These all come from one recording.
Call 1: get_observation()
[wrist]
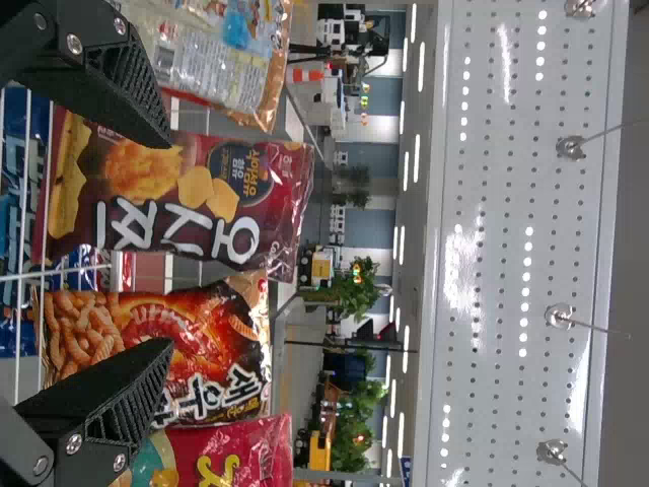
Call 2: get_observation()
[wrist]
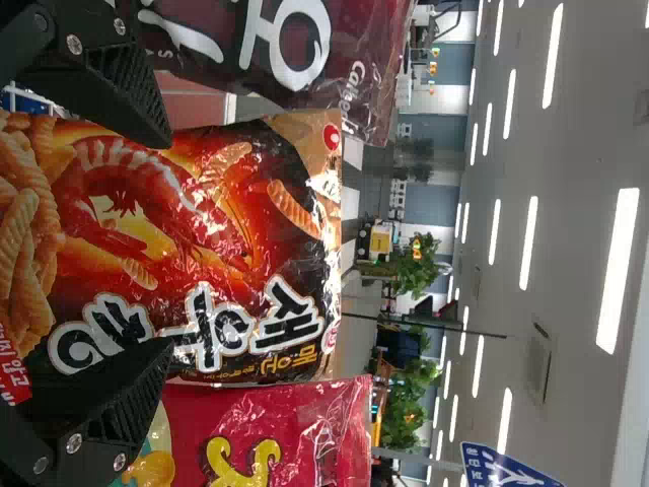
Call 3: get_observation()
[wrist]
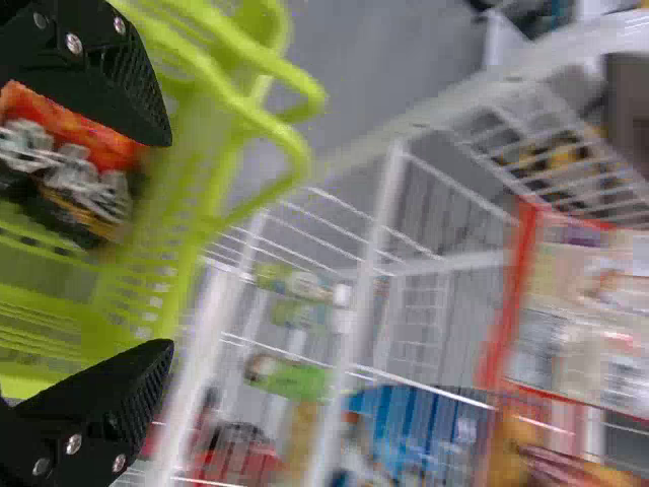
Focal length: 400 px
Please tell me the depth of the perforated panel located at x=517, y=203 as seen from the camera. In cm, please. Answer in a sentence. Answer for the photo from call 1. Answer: The perforated panel located at x=517, y=203 sits 41.6 centimetres from the camera.
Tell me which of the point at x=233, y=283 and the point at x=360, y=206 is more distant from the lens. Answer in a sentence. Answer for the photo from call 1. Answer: Looking at the point at x=233, y=283 and the point at x=360, y=206, the one further back is the point at x=360, y=206.
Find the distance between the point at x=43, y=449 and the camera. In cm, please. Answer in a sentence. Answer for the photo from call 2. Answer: Measured from the camera, the point at x=43, y=449 is 8.4 centimetres away.
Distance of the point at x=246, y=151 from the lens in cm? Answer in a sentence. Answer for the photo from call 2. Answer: From the lens, the point at x=246, y=151 is about 20.0 centimetres away.
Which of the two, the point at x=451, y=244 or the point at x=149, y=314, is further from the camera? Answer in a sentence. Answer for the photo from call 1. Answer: Measured from the camera, the farther of the point at x=451, y=244 and the point at x=149, y=314 is the point at x=451, y=244.
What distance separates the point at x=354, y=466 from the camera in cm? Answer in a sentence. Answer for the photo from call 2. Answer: The depth of the point at x=354, y=466 is 24.6 centimetres.
